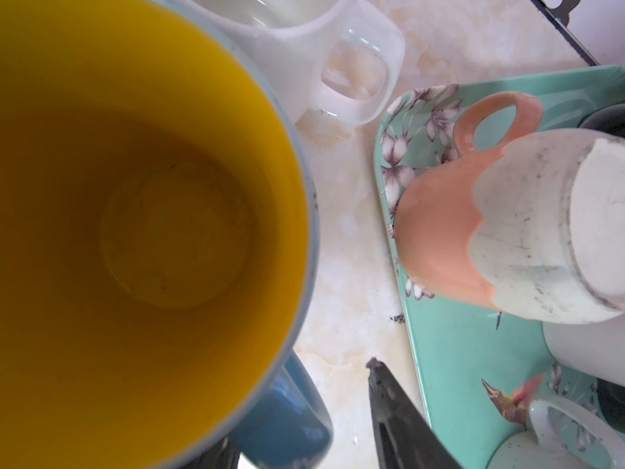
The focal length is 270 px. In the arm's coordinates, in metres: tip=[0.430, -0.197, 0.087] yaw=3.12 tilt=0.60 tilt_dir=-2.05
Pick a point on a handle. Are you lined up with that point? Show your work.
Handle: at (370, 31)
Going straight down, the gripper lands at: (302, 383)
Offset right in the picture ≈ 0.028 m
Offset up in the picture ≈ 0.126 m
Picture right, in the arm's axes = (cos(yaw), sin(yaw)) = (cos(3.12), sin(3.12)) = (-1.000, 0.022)
Picture up, in the arm's axes = (-sin(yaw), cos(yaw)) = (-0.022, -1.000)
Move = offset right × picture right + offset up × picture up = 0.028 × (-1.000, 0.022) + 0.126 × (-0.022, -1.000) = (-0.031, -0.125) m
Goal = tip + move = (0.430, -0.197) + (-0.031, -0.125) = (0.399, -0.322) m
Distance to move = √((-0.031)² + (-0.125)²) = 0.129 m
Lined up (within 0.02 m)? 0.129 ≥ 0.02, so no
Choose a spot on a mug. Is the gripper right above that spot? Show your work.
Mug: at (520, 235)
Going straight down, the gripper lands at: (302, 383)
Offset right in the picture ≈ 0.090 m
Offset up in the picture ≈ 0.049 m
Picture right, in the arm's axes = (cos(yaw), sin(yaw)) = (cos(3.12), sin(3.12)) = (-1.000, 0.022)
Picture up, in the arm's axes = (-sin(yaw), cos(yaw)) = (-0.022, -1.000)
Move = offset right × picture right + offset up × picture up = 0.090 × (-1.000, 0.022) + 0.049 × (-0.022, -1.000) = (-0.091, -0.047) m
Goal = tip + move = (0.430, -0.197) + (-0.091, -0.047) = (0.339, -0.244) m
Distance to move = √((-0.091)² + (-0.047)²) = 0.102 m
Lined up (within 0.02 m)? 0.102 ≥ 0.02, so no
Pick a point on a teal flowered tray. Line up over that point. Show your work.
Teal flowered tray: at (480, 351)
Going straight down, the gripper lands at: (302, 383)
Offset right in the picture ≈ 0.167 m
Offset up in the picture ≈ -0.031 m, ignoring height (the point only appears above the landing spot because of the viewpoint)
Picture right, in the arm's axes = (cos(yaw), sin(yaw)) = (cos(3.12), sin(3.12)) = (-1.000, 0.022)
Picture up, in the arm's axes = (-sin(yaw), cos(yaw)) = (-0.022, -1.000)
Move = offset right × picture right + offset up × picture up = 0.167 × (-1.000, 0.022) + (-0.031) × (-0.022, -1.000) = (-0.166, 0.035) m
Goal = tip + move = (0.430, -0.197) + (-0.166, 0.035) = (0.264, -0.162) m
Distance to move = √((-0.166)² + 0.035²) = 0.170 m
Lined up already (within 0.02 m)? 0.170 ≥ 0.02, so no
